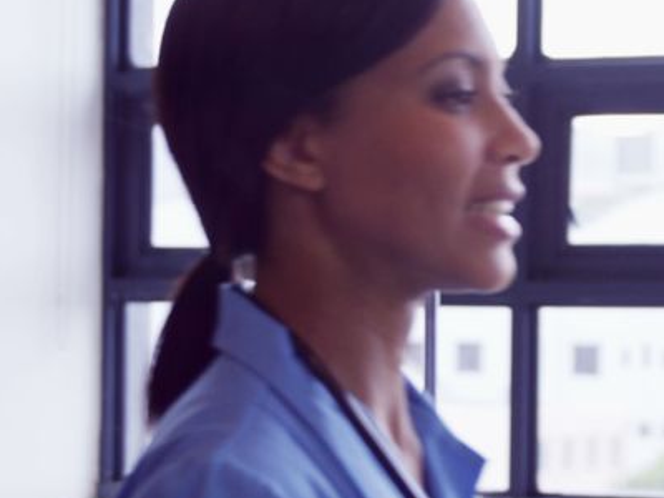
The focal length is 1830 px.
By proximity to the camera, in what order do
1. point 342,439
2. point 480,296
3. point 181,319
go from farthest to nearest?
point 480,296, point 181,319, point 342,439

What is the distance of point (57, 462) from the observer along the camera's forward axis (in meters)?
3.75

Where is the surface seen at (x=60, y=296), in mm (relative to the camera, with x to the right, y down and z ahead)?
(-545, 97, 3780)

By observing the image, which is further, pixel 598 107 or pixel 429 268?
pixel 598 107

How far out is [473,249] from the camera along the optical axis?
100 cm

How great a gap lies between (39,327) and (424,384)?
172 centimetres

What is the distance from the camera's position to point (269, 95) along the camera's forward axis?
3.18 ft

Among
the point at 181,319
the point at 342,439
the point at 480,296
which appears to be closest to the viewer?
the point at 342,439

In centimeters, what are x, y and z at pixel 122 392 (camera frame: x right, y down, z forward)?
(-44, 30, 391)

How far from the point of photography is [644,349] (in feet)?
11.5

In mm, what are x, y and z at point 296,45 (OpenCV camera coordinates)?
(-18, -105, 956)

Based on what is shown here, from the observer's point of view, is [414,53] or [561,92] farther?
[561,92]

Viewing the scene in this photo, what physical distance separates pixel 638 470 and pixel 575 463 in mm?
130

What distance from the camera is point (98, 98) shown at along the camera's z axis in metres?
3.93

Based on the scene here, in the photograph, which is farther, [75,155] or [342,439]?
[75,155]

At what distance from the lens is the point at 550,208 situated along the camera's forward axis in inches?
141

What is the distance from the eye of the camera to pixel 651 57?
137 inches

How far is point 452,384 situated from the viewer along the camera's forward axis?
3.67 metres

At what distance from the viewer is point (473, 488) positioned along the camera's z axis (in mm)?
1106

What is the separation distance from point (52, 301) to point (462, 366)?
0.83 meters

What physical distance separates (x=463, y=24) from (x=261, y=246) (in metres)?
0.17

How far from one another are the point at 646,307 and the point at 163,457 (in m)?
2.74

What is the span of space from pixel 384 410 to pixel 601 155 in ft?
8.46
